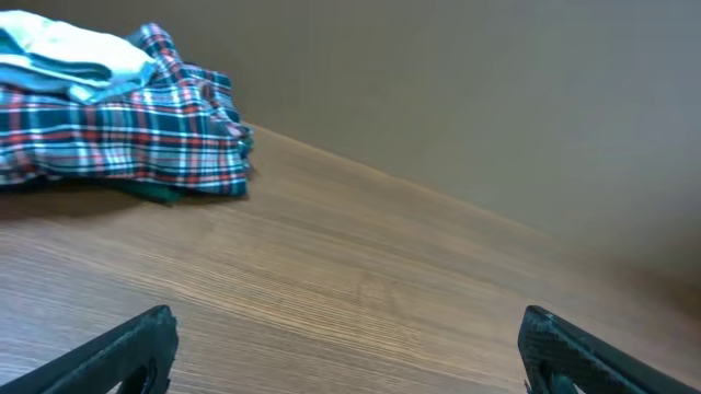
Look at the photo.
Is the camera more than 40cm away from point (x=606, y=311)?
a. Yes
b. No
a
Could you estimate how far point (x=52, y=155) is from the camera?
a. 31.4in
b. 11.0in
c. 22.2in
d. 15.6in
b
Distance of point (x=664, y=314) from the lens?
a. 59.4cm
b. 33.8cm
a
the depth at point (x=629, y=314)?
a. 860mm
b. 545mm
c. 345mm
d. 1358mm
b
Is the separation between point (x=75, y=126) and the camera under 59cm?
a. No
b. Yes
b
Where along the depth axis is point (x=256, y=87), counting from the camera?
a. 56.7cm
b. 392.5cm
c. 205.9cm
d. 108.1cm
a
